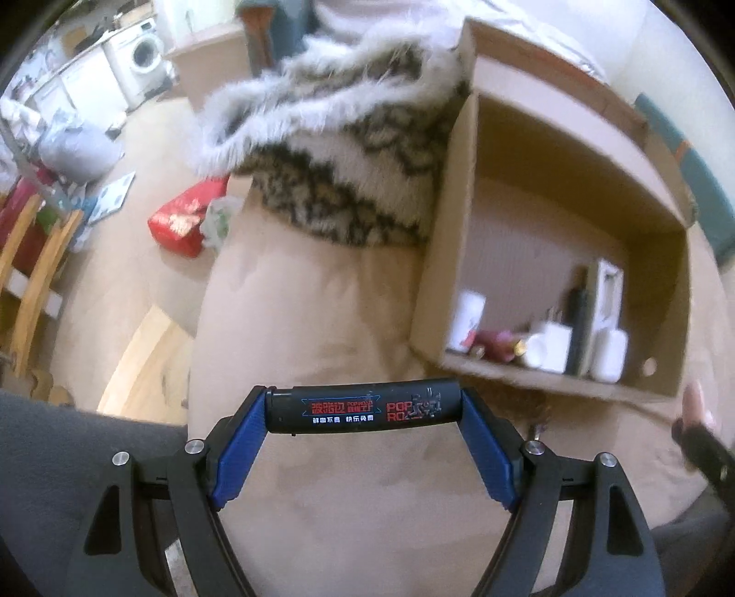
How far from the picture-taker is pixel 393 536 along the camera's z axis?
0.166 m

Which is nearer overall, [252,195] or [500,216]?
[500,216]

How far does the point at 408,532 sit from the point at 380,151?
0.303 metres

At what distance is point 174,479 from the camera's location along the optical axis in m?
0.054

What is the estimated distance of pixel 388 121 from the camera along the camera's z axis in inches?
7.61

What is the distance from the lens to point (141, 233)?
2.572 feet

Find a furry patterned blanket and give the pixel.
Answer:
(349,152)

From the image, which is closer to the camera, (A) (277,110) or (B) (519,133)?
(B) (519,133)

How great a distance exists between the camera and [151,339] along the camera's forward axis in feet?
1.736

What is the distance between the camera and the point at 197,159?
231 mm

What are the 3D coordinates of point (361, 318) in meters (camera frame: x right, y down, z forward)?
(-0.003, 0.006, 0.228)

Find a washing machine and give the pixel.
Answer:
[145,58]

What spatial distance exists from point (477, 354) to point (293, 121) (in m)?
0.245

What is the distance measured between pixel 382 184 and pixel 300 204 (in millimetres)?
80

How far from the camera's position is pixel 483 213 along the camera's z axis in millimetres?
236

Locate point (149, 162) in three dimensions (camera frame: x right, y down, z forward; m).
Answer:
(-1.063, -0.737, 0.947)

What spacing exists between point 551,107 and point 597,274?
164 mm

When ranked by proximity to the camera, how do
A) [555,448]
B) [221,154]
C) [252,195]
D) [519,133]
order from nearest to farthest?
[519,133] < [555,448] < [221,154] < [252,195]

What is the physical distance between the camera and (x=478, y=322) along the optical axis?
0.701 ft

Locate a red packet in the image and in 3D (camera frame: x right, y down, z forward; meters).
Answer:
[182, 221], at (-0.549, -0.274, 0.692)

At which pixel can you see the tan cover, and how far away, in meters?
(322,322), 0.225 meters
